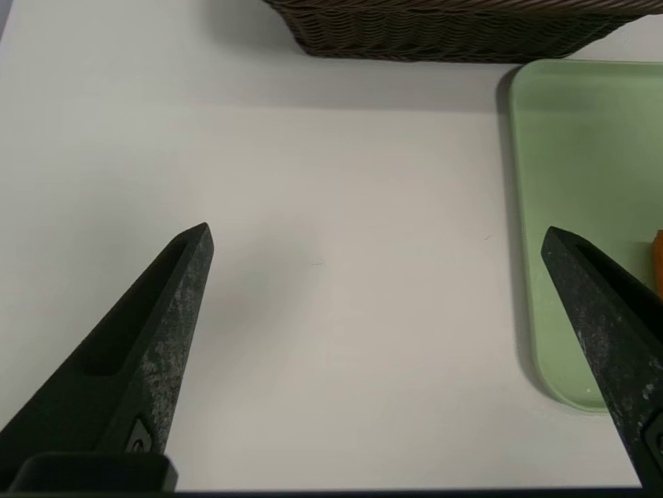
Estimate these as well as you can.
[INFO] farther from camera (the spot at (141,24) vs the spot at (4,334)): The spot at (141,24).
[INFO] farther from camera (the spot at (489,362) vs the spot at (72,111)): The spot at (72,111).
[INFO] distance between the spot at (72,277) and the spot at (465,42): 337 mm.
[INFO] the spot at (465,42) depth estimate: 336 mm.
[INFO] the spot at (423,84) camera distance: 362 mm.
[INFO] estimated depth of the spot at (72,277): 319 mm.
